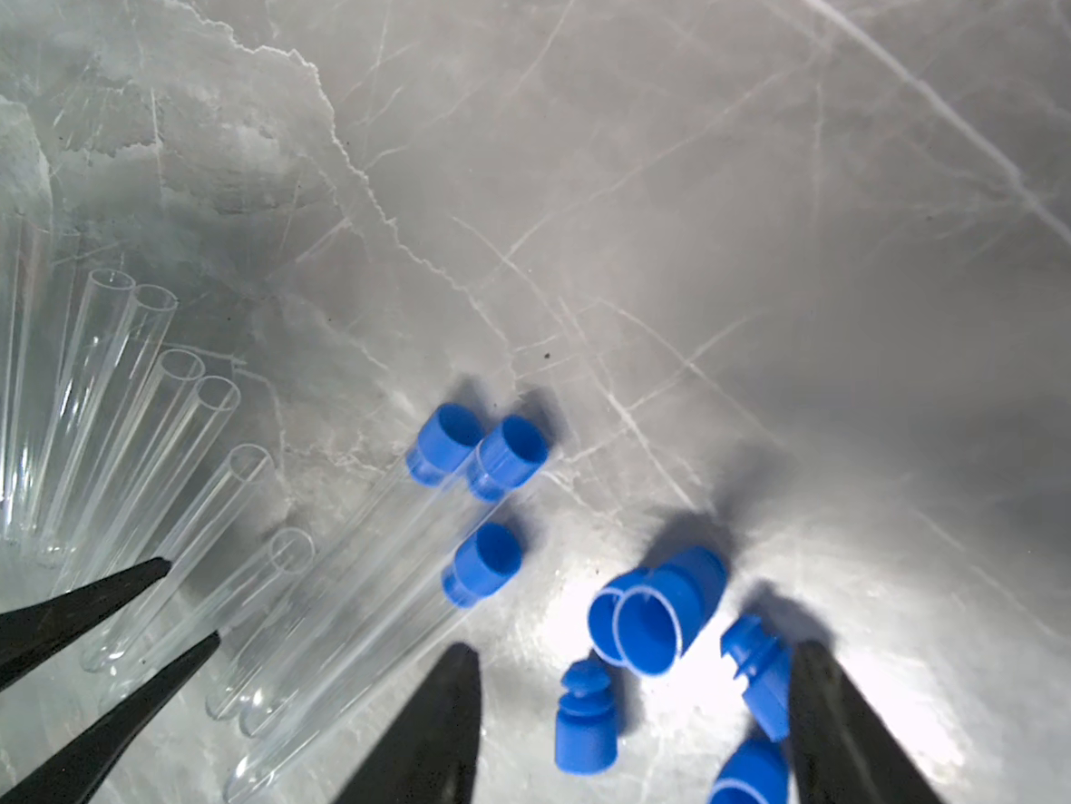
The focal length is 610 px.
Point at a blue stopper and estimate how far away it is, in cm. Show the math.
Location: (688, 583)
Edge pixels: (625, 662), (709, 550)
Size in pixels = √((709 - 625)² + (662 - 550)²) = 140 px
Real size ≈ 2.9 cm
Depth = focal length × real size / size in pixels = 610 × 2.9 / 140 = 12.6 cm
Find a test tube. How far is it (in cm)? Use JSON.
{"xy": [489, 556], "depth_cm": 16.1}
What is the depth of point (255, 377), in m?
0.223
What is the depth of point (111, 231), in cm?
26.8
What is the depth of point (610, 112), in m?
0.156
